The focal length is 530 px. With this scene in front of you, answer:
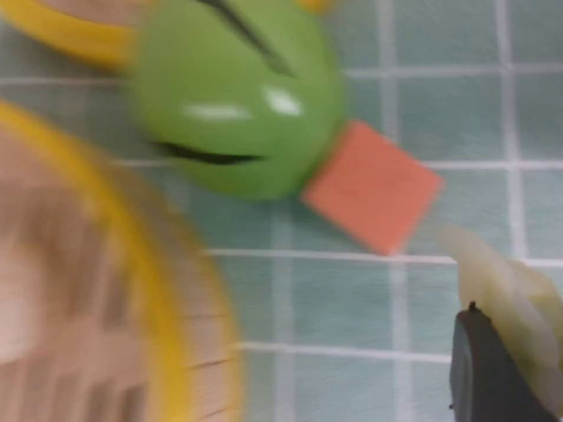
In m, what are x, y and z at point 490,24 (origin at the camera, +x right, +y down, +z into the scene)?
(0.082, -0.073, 0.205)

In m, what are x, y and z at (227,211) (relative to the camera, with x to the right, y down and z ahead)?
(-0.022, 0.000, 0.220)

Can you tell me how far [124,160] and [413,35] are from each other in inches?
5.13

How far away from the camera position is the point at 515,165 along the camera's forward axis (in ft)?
0.648

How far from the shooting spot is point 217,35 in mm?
156

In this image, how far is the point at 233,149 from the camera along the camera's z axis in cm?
16.7

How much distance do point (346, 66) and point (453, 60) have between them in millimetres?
42

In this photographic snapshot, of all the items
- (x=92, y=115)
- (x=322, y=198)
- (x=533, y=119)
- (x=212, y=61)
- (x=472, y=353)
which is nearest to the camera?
(x=472, y=353)

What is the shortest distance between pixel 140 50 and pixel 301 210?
0.085 meters

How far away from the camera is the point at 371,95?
21.3cm

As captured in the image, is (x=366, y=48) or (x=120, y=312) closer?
(x=120, y=312)

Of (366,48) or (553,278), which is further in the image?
(366,48)

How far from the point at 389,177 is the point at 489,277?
0.066 metres

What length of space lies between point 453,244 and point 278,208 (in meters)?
0.070

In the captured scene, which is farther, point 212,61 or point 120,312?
point 120,312

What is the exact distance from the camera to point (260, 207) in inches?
8.55

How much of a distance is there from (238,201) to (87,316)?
70 mm

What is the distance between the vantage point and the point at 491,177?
19.9 cm

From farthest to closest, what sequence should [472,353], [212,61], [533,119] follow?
1. [533,119]
2. [212,61]
3. [472,353]

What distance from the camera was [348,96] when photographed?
0.704ft

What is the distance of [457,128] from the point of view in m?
0.204

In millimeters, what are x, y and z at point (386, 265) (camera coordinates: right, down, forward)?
(41, 21, 204)

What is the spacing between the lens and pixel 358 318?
203mm
